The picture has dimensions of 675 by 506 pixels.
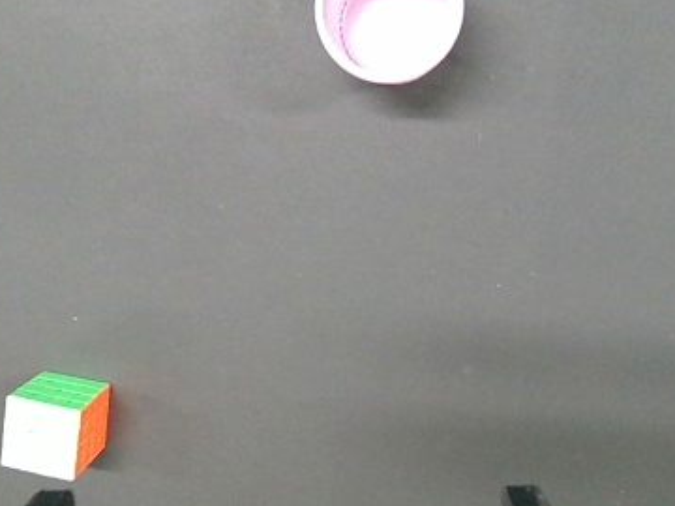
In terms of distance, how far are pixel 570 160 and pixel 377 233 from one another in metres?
0.153

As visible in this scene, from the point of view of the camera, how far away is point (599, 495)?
0.580 meters

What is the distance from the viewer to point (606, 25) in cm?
51.8

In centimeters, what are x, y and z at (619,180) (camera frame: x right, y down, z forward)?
(20.8, -5.3, 53.6)

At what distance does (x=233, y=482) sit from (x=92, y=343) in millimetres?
165

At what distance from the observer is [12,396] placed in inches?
22.01

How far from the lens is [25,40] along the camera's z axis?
56.3cm

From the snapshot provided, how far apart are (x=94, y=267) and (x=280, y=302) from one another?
0.507ft

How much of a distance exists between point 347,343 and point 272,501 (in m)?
0.154

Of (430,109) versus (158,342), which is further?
(158,342)

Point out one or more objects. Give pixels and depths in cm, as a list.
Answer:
- light pink cup (390, 8): 51.9 cm
- colourful cube (59, 426): 55.6 cm

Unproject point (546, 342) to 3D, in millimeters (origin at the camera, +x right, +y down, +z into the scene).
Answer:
(162, 69, 563)

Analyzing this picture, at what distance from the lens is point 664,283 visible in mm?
546

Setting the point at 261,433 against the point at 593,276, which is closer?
the point at 593,276

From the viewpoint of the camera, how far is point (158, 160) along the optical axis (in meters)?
0.569

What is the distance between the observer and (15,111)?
573mm

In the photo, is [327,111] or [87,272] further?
[87,272]

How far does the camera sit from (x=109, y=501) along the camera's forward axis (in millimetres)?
625
